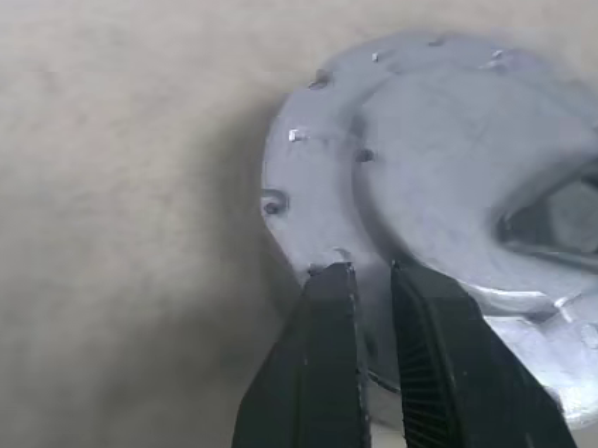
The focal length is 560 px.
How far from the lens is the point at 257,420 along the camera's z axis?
6.2 centimetres

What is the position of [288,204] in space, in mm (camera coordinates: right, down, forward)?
(-2, -4, 112)

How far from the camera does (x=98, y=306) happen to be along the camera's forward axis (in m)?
0.112

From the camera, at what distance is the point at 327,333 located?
7.4cm

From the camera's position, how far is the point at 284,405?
6.4cm

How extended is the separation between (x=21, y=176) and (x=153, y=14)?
6.9 centimetres

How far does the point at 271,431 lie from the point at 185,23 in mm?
139

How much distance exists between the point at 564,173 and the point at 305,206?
0.189 ft

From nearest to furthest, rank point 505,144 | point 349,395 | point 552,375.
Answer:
point 349,395 < point 552,375 < point 505,144

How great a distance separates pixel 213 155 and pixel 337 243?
5.0cm

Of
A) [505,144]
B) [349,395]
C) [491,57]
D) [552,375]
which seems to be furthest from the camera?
[491,57]

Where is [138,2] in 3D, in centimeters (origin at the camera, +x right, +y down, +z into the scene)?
(-4.7, -6.6, 16.5)

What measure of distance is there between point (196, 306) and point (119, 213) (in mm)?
28

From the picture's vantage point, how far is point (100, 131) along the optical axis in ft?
0.443

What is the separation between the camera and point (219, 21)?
174 millimetres

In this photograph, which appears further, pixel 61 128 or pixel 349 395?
pixel 61 128

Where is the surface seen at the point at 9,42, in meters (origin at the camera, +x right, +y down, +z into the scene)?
(-0.072, -0.045, 0.139)

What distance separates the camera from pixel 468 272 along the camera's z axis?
10.2cm

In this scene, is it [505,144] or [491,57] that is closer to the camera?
[505,144]

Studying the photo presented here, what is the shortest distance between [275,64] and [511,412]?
0.135 meters

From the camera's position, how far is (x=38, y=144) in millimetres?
127

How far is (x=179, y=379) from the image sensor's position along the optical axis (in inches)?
4.32
